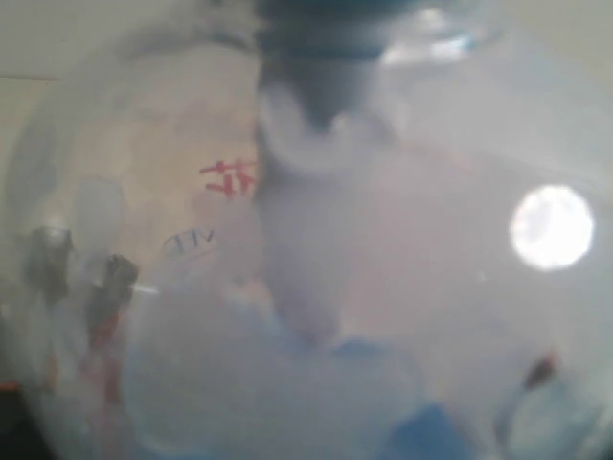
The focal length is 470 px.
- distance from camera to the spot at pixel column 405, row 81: 43.9 cm
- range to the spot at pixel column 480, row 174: 37.0 cm
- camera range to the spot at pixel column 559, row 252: 30.4 cm
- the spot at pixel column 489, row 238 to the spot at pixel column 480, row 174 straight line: 7.6 cm
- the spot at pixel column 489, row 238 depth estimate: 31.2 cm
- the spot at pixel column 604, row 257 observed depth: 30.1 cm
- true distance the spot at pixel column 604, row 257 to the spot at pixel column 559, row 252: 2.7 cm
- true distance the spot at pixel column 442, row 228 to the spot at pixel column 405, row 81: 17.8 cm
